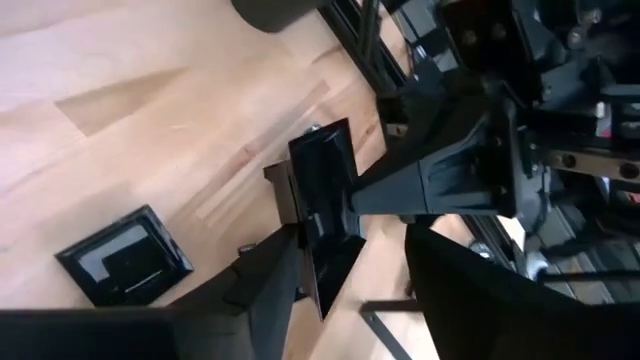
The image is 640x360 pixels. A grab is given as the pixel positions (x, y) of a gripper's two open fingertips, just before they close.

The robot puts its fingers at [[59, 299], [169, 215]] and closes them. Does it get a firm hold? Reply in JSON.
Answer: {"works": true}

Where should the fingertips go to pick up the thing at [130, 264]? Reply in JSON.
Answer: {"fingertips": [[58, 303], [171, 215]]}

